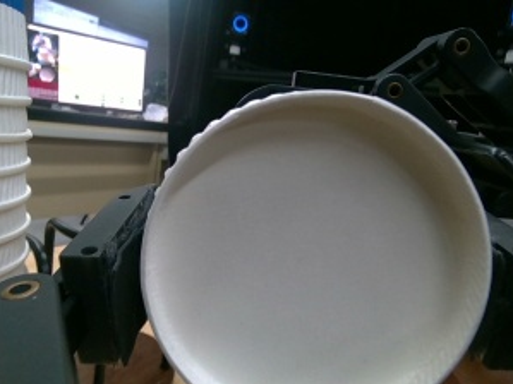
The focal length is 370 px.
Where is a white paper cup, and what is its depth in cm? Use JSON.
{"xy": [316, 254], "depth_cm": 8.0}
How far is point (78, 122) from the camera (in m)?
1.550
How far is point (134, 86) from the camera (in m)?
2.070
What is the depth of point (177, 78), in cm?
154.5
